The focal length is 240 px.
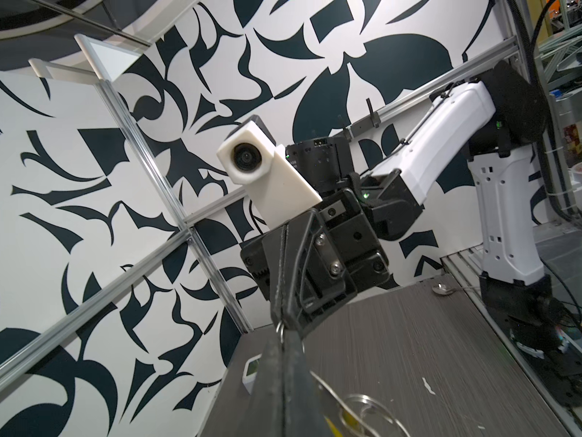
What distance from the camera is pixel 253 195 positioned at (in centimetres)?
18.9

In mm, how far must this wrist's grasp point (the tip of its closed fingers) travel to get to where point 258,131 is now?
127

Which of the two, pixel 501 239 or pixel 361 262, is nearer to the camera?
pixel 361 262

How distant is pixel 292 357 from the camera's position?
79 millimetres

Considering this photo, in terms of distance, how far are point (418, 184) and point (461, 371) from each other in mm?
402

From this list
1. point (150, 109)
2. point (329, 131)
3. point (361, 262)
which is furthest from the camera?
point (150, 109)

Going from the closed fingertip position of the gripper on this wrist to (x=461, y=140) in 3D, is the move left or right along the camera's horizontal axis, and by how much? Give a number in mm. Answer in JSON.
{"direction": "right", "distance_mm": 216}

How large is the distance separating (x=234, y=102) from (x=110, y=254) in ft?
1.704

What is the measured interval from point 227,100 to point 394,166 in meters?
0.601

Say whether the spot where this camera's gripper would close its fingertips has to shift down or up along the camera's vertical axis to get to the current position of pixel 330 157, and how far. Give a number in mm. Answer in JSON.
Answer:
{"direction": "up", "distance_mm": 106}

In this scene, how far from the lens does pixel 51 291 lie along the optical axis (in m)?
0.483

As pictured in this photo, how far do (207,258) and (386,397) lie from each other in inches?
26.24

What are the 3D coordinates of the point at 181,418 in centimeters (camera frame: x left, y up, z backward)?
(28.8, -48.6, -64.3)

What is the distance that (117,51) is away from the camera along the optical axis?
0.994 m

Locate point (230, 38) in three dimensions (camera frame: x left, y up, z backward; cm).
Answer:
(17.1, 47.1, -65.4)

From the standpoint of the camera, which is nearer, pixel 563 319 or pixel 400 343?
pixel 563 319

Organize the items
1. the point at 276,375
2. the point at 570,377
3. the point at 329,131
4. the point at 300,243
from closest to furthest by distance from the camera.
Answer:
1. the point at 276,375
2. the point at 300,243
3. the point at 570,377
4. the point at 329,131

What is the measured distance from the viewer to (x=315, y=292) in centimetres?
16.8

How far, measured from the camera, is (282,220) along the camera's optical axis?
198 mm

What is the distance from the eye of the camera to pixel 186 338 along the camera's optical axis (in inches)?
29.01

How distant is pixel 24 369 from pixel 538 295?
0.832 metres

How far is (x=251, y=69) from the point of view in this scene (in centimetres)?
67.5

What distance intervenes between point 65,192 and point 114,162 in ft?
0.591

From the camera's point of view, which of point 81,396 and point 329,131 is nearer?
point 81,396

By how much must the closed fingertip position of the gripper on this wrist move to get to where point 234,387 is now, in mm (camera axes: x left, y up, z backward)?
(159, -406, -619)

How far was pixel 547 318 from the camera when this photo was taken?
1.282 ft

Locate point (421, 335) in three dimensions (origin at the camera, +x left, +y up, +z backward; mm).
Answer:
(-295, -247, -580)
